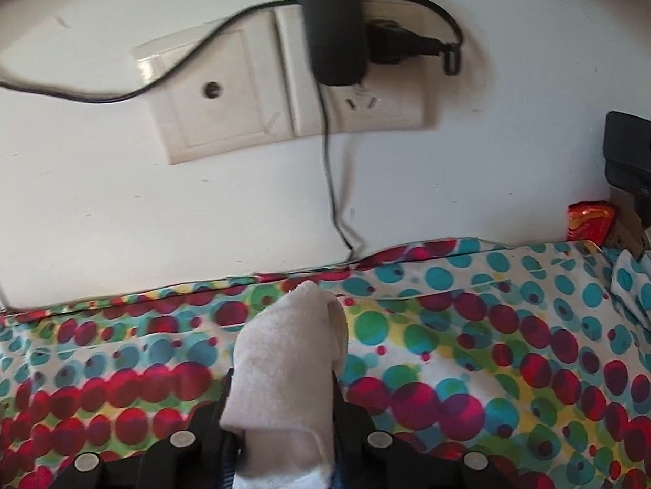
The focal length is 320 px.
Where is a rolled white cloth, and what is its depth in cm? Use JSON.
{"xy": [289, 381], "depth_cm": 9.0}
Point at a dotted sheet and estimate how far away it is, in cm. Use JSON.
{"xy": [522, 375], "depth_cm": 17.0}
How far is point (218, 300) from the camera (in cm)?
26.6
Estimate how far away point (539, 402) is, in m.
0.153
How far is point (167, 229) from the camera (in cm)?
23.9
